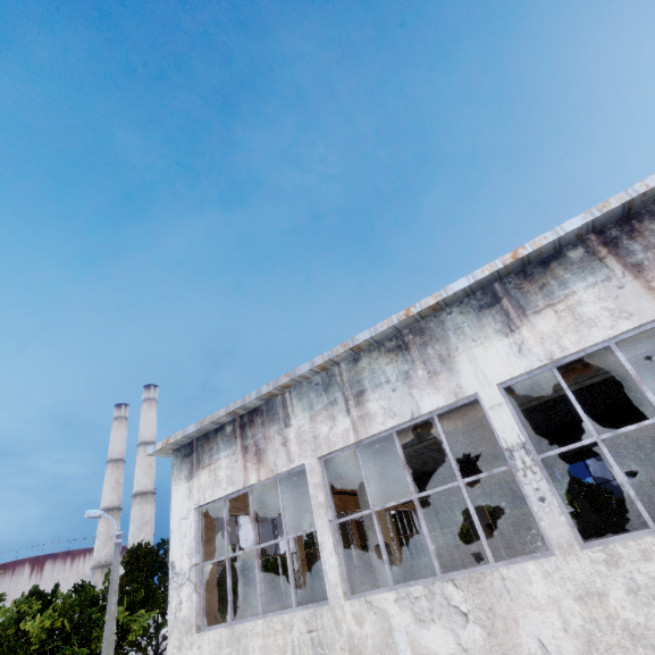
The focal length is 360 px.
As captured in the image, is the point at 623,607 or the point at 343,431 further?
the point at 343,431

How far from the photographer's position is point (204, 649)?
25.9 ft

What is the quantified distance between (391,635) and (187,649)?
16.9 feet

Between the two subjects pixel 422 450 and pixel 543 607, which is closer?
pixel 543 607

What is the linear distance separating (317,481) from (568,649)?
15.4ft

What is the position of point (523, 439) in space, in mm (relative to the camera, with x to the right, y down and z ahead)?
(3261, 1885, 6017)

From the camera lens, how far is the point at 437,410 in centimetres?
713

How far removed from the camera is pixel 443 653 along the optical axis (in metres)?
5.57

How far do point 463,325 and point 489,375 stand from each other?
1149mm

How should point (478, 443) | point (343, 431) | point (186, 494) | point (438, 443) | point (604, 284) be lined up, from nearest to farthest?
point (604, 284), point (343, 431), point (186, 494), point (438, 443), point (478, 443)

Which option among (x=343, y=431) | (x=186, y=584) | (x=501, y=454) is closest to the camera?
(x=343, y=431)

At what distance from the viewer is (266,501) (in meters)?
11.9

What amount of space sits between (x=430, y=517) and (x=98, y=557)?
42317 millimetres

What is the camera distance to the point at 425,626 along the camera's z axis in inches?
229

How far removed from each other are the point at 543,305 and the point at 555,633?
16.3ft

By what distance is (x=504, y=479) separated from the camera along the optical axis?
21.6 metres

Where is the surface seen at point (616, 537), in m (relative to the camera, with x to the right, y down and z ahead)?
(4.08, 2.97, 5.09)

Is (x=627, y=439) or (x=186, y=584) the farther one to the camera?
(x=627, y=439)

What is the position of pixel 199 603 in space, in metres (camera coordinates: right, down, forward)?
(-3.05, 6.57, 8.57)

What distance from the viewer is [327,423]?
827cm

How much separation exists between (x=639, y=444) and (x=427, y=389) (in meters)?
16.0

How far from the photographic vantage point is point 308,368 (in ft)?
28.4

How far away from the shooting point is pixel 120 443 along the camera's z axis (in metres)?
51.4
